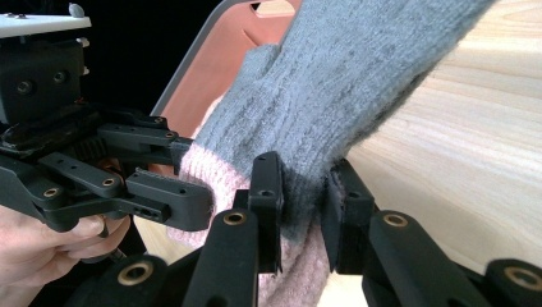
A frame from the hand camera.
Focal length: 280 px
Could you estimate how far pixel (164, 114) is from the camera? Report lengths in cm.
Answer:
~39.9 cm
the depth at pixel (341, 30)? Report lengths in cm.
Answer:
~10.5 cm
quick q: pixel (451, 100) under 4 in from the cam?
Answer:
no
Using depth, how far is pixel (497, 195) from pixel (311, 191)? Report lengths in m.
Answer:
~0.171 m
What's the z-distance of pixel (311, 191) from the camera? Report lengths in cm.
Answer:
~9.2 cm
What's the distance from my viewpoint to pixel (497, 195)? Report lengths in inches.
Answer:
~7.4 in
